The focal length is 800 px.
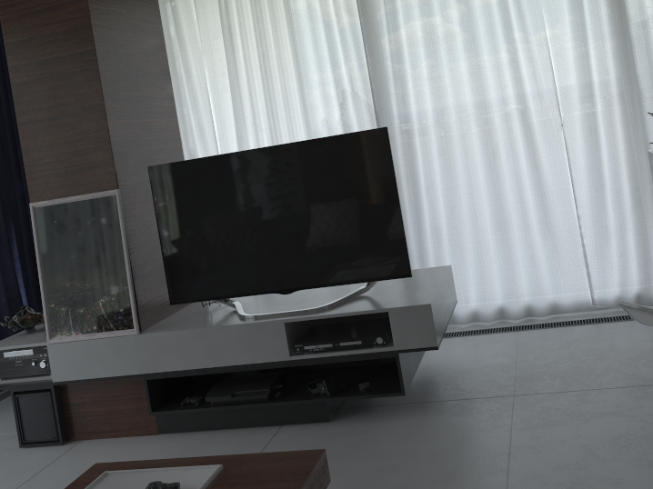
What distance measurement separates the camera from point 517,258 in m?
4.95

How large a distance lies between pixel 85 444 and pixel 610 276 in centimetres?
304

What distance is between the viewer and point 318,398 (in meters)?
3.75

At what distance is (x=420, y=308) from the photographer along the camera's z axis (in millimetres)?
3552

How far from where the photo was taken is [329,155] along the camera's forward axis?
3.75m

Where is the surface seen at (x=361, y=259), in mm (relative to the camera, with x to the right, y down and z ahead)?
(163, 67, 3797)

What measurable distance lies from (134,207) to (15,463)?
51.9 inches

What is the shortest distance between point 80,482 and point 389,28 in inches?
127

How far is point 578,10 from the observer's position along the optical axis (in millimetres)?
4533

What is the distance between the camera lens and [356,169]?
3731 millimetres

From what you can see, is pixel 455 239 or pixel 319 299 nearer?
pixel 319 299

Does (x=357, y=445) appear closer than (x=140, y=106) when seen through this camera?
Yes

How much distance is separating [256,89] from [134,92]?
1.24 metres

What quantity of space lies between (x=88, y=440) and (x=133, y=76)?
184cm

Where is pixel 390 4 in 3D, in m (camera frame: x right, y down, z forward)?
(0.40, -1.47, 4.80)

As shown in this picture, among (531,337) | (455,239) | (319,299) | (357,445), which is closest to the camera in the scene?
(357,445)

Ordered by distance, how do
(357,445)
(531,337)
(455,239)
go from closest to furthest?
(357,445) < (531,337) < (455,239)

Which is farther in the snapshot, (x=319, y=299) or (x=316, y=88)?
(x=316, y=88)

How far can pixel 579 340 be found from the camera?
4.40m

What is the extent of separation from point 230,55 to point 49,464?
265cm

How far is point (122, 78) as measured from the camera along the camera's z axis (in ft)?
13.2

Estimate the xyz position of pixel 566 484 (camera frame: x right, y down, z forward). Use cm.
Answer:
(81, 80, 284)

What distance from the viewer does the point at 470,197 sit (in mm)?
4929
